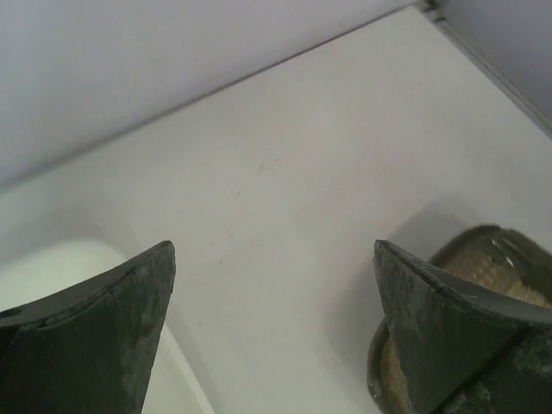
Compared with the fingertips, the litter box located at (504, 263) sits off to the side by 246 mm right.
